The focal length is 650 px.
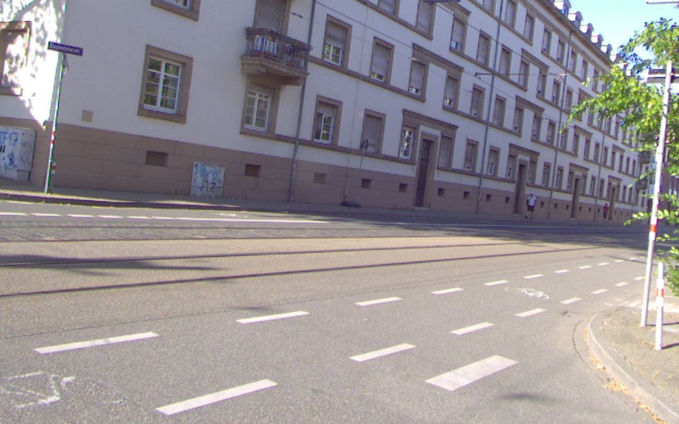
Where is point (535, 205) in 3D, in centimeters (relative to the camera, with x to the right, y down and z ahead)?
(1381, -40, 4493)

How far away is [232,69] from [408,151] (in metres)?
13.2

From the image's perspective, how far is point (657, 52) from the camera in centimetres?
928

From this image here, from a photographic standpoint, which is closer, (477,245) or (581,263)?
(581,263)

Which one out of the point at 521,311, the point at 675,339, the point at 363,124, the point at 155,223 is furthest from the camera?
the point at 363,124

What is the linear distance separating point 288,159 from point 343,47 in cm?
561

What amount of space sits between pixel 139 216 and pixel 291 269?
6.52 meters

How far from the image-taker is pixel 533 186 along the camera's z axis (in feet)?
157

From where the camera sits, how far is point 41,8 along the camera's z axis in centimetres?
1818

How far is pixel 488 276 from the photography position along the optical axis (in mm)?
12317

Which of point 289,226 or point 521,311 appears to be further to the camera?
point 289,226

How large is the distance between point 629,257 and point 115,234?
1719 cm

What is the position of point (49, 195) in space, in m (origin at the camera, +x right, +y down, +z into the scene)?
(-7.04, -0.41, 16.40)

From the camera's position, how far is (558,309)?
9.90 meters

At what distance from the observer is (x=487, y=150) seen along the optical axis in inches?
1591

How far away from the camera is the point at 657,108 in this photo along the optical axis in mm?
8249

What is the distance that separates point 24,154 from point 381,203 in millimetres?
16971

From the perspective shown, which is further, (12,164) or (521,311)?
(12,164)

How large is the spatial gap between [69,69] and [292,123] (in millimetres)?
9286

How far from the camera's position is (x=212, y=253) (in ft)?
34.7

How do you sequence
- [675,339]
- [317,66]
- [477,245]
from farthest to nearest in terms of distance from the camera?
1. [317,66]
2. [477,245]
3. [675,339]

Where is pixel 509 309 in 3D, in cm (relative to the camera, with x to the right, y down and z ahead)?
(245, 135, 929)

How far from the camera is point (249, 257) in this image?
10709mm
